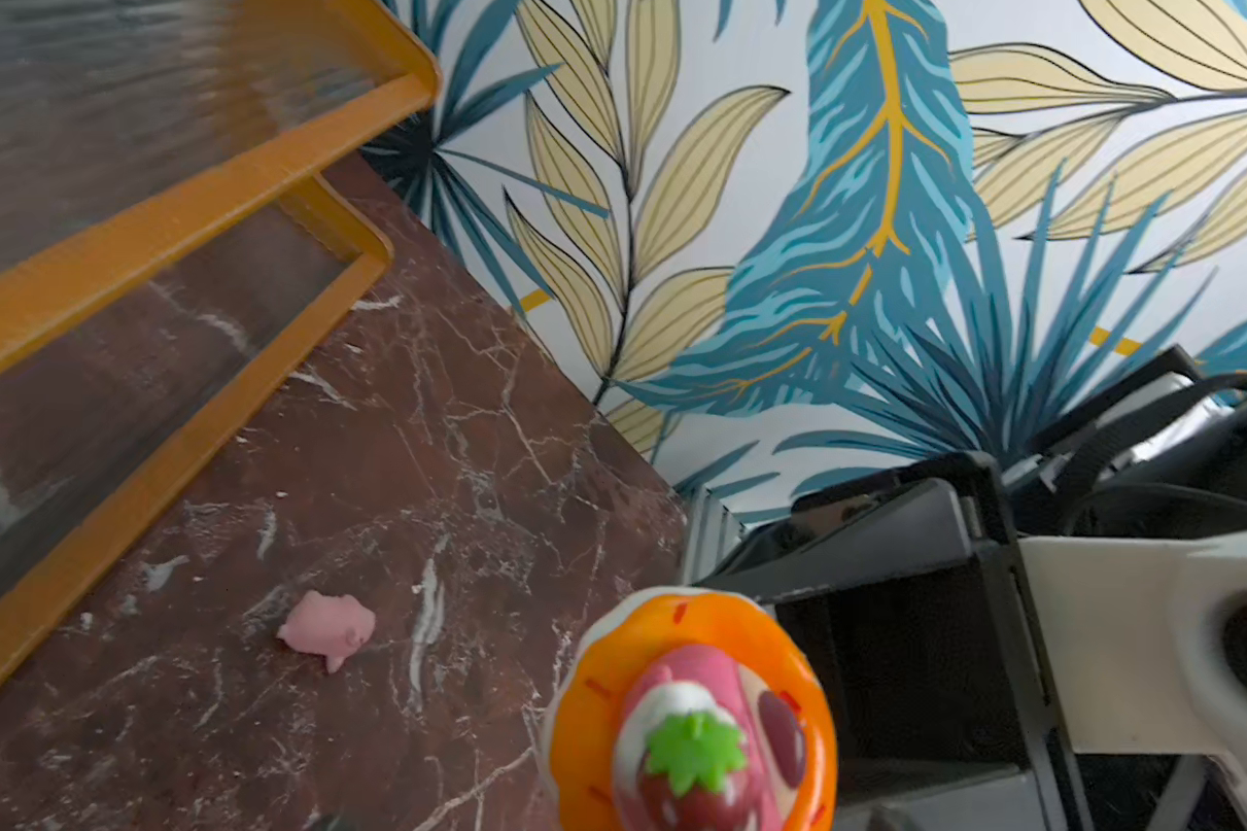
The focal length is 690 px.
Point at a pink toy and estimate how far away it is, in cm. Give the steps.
Location: (332, 625)
Edges: (296, 605), (360, 647)
Apparent size = √((360 - 296)² + (647 - 605)²) = 77 px
Actual size ≈ 4.0 cm
Depth = focal length × actual size / apparent size = 690 × 4.0 / 77 = 35.8 cm
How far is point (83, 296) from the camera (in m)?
0.22
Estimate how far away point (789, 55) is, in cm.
62.1
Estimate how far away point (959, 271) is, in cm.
66.9
